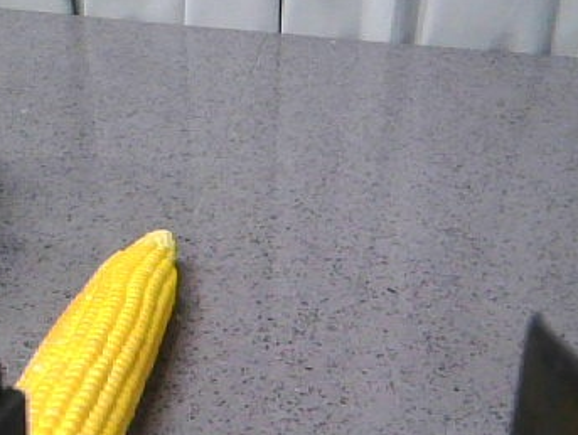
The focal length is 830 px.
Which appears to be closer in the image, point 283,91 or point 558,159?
point 558,159

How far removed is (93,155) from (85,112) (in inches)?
2.64

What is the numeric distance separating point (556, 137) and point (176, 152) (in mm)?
280

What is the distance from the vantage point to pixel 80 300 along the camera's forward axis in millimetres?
377

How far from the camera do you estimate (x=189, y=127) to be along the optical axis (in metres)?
0.606

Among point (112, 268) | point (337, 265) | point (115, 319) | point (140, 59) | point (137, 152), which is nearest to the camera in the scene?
point (115, 319)

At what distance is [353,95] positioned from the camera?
26.14 inches

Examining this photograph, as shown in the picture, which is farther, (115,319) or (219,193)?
(219,193)

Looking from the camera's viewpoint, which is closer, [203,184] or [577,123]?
[203,184]

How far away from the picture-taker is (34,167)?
1.801 feet

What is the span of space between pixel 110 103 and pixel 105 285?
0.912 ft

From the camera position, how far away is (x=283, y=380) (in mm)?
402

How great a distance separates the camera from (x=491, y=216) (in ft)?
1.736

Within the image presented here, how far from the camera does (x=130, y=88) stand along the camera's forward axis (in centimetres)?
65.4

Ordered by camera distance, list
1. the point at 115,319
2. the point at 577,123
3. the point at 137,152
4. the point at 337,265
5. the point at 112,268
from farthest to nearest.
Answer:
the point at 577,123
the point at 137,152
the point at 337,265
the point at 112,268
the point at 115,319

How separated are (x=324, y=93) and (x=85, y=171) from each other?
213mm

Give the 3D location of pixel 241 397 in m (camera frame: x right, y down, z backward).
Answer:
(-0.022, 0.084, -0.392)

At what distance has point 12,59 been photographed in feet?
2.255

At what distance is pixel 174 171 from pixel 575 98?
0.336 metres

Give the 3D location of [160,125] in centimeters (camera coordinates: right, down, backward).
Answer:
(-9.5, -6.8, -60.6)

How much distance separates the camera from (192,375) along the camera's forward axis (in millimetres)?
402

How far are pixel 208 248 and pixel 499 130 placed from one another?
260 mm

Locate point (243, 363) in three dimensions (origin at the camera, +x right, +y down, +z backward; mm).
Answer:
(-23, 72, -410)
